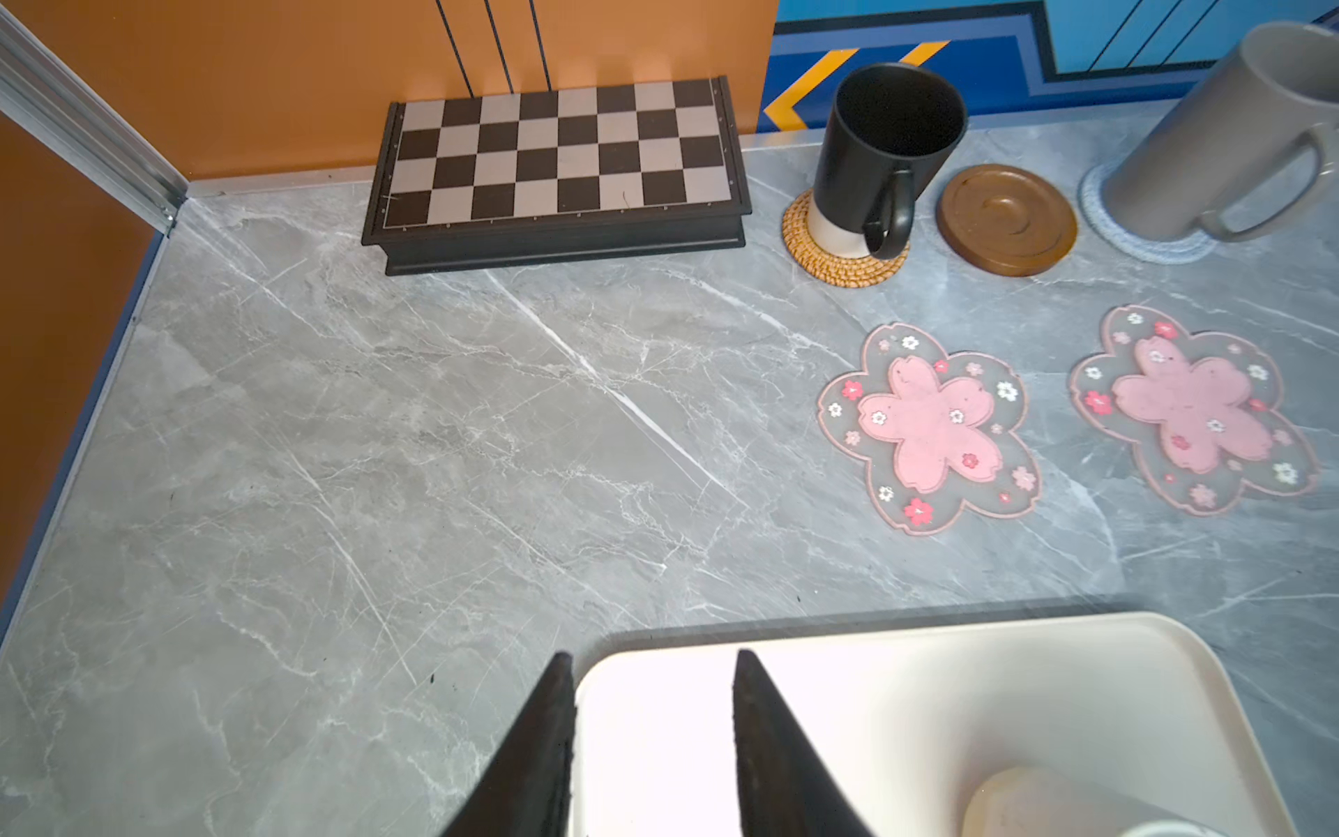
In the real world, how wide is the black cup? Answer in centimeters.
Just about 7.7 cm.
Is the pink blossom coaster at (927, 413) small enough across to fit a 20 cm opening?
Yes.
